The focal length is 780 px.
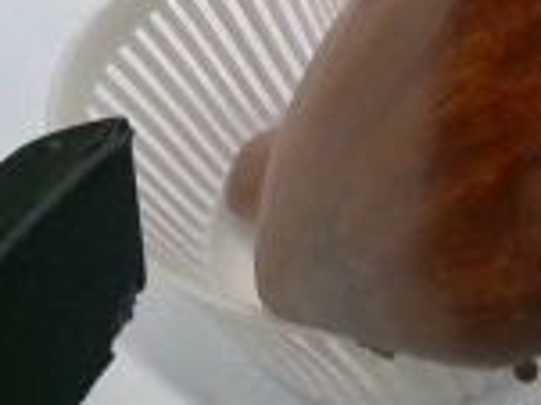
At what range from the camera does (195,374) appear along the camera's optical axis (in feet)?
0.87

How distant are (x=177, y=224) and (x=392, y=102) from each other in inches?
7.27

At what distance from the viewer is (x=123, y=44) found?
234 millimetres

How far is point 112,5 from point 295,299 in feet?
0.45

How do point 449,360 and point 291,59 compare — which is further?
point 291,59

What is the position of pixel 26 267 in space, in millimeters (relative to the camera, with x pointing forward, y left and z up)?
(74, 21, -5)

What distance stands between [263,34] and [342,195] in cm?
16.8

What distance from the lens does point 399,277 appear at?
0.07 meters

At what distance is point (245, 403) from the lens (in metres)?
0.25

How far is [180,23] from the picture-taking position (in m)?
0.24

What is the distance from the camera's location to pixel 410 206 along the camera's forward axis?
0.07m

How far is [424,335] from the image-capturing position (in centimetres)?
7.0

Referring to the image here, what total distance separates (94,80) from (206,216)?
0.07m

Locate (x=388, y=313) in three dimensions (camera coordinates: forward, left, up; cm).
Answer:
(7.8, -1.2, -1.1)

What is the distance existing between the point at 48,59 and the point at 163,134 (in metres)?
0.14

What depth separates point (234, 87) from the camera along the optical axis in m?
0.26

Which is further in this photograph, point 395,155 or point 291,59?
point 291,59

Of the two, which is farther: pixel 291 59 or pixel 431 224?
pixel 291 59

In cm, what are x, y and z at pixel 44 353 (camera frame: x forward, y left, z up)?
(7.8, 2.0, -1.4)

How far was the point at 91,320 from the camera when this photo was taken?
86mm

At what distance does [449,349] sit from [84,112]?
17.2cm
